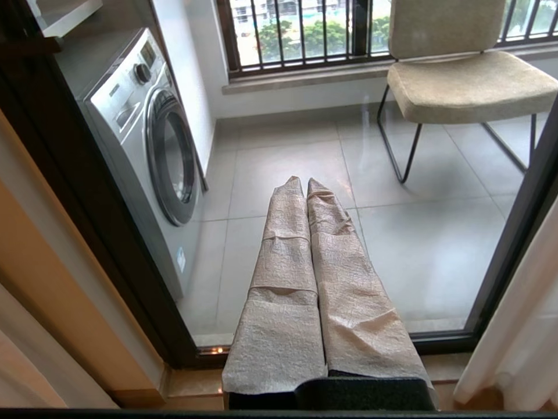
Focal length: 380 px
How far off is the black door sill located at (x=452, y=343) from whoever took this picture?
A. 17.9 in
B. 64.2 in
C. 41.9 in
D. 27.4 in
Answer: C
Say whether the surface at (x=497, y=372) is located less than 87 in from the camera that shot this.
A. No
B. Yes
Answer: B
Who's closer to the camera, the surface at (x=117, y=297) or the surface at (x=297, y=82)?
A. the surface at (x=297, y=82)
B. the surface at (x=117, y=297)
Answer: B
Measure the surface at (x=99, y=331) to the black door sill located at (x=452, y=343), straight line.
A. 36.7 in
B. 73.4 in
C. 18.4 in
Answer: A
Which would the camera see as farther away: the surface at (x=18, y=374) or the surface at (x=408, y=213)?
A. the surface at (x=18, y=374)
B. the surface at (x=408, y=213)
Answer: B
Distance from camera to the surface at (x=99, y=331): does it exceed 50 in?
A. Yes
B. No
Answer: B
